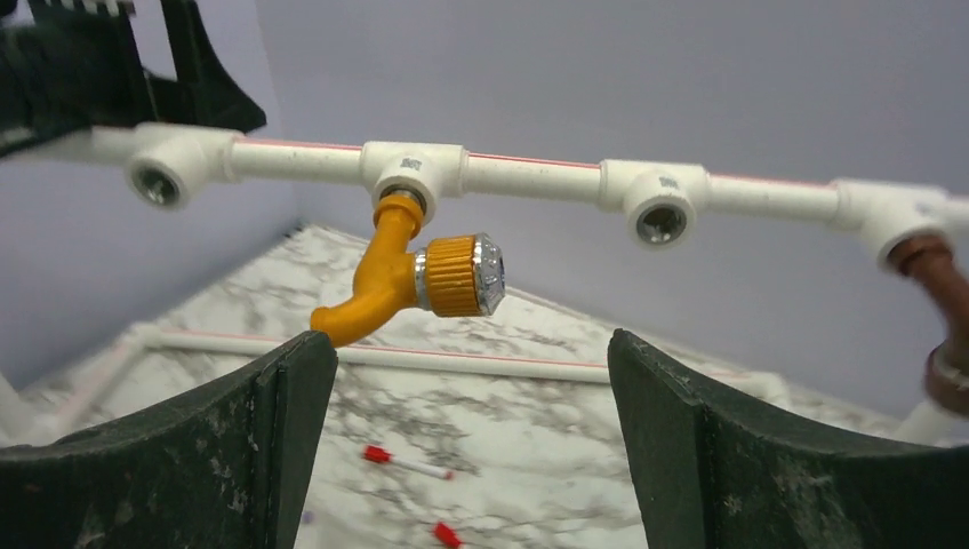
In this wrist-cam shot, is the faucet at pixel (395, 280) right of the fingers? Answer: no
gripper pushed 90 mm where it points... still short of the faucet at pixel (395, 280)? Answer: no
